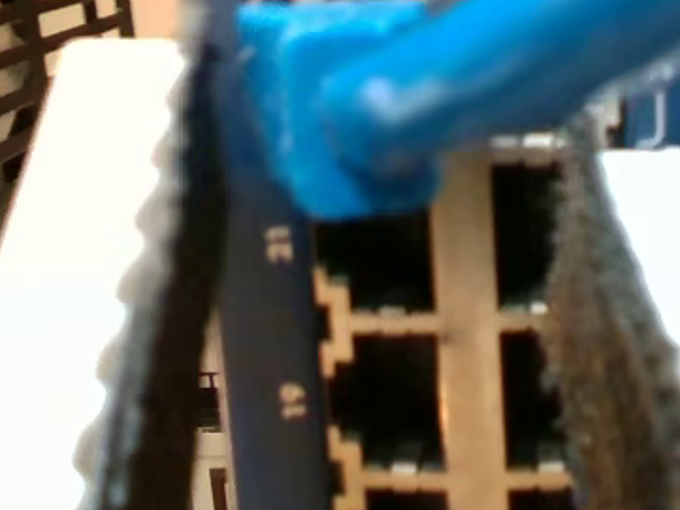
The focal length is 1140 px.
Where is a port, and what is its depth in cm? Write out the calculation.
Position in the image: (385, 390)
Endpoints: (380, 338), (389, 469)
Apparent size = sqrt((389 - 380)**2 + (469 - 338)**2) = 131 px
Physical size ~ 1.1 cm
Depth = focal length * physical size / apparent size = 1140 * 1.1 / 131 = 9.6 cm
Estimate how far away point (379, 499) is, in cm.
10.1
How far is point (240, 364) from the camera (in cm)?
9.9
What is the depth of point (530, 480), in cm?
9.5
